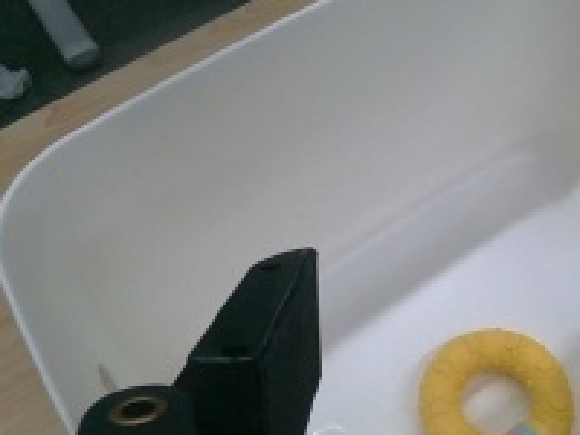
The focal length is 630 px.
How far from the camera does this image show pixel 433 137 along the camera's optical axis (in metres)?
0.316

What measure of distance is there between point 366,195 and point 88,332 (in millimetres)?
154

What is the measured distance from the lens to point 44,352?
161mm

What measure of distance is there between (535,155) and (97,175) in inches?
9.21

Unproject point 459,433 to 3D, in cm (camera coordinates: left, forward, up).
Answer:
(-7.6, 26.8, -9.7)

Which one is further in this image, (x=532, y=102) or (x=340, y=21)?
(x=532, y=102)

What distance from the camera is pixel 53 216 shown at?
212 millimetres

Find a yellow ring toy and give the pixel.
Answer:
[500,404]

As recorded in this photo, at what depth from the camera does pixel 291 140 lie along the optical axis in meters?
0.262

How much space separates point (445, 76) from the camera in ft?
0.948

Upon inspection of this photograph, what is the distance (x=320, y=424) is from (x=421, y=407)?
0.159 ft

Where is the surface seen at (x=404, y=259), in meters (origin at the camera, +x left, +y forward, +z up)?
(-0.061, 0.326, -0.022)

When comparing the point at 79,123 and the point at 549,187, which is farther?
the point at 79,123

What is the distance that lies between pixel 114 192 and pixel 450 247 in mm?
177

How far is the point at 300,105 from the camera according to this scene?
25.2cm

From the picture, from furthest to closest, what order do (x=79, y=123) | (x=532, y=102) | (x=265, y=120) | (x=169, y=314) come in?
(x=79, y=123)
(x=532, y=102)
(x=169, y=314)
(x=265, y=120)

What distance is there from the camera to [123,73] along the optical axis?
17.25 inches

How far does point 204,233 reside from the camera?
26.8 cm
